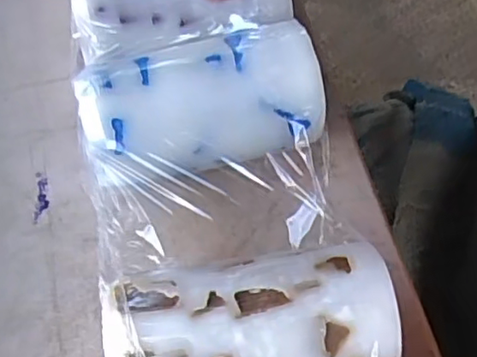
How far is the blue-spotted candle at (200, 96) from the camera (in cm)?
25.1
